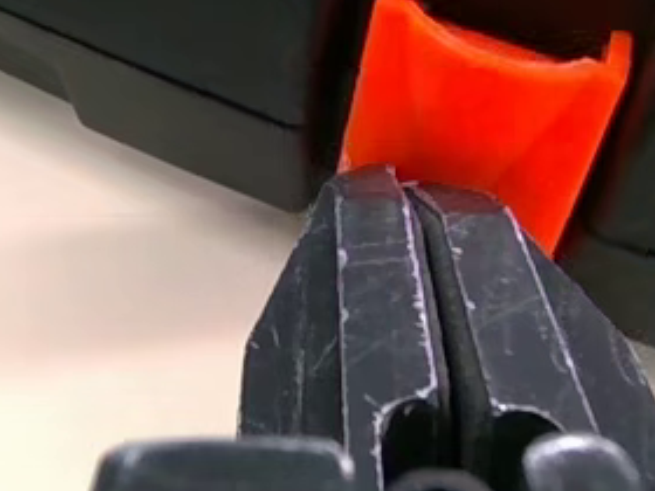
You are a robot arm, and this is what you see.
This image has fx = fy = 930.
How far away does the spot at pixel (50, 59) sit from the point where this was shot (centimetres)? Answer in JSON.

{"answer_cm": 13.5}

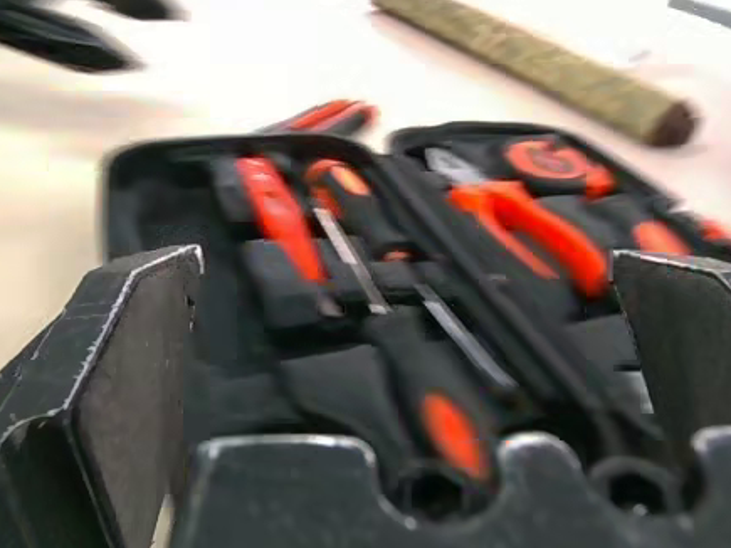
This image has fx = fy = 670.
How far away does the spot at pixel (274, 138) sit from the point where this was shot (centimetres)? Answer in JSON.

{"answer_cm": 35.8}

